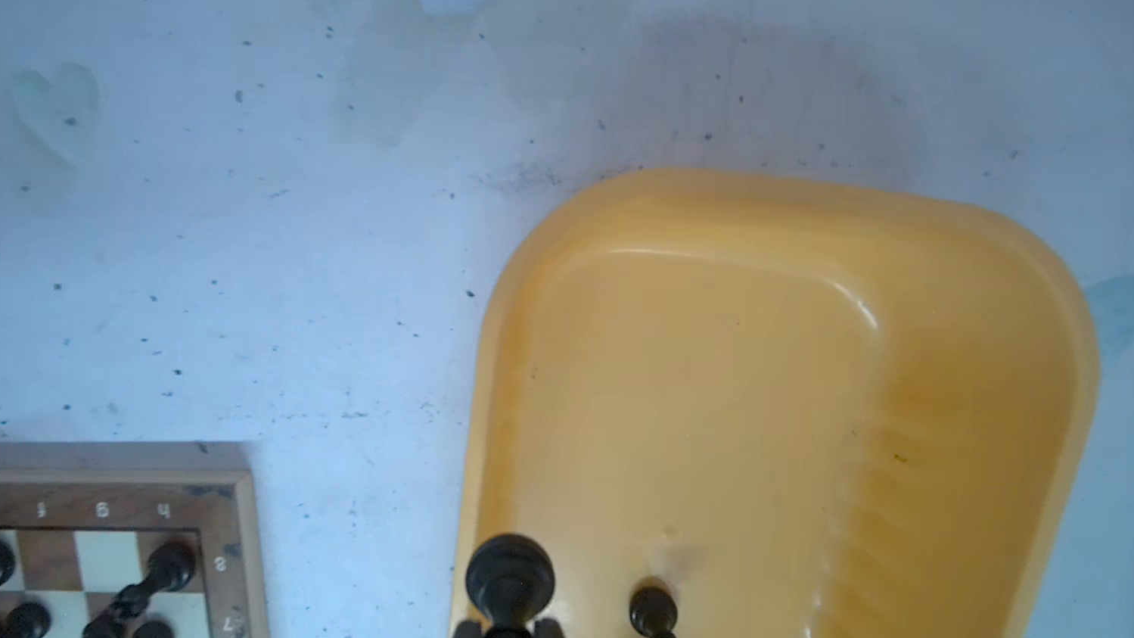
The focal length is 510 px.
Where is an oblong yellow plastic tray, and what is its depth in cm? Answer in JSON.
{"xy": [786, 374], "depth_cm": 19.7}
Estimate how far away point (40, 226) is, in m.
0.20
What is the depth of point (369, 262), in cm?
19.9
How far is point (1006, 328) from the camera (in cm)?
14.7
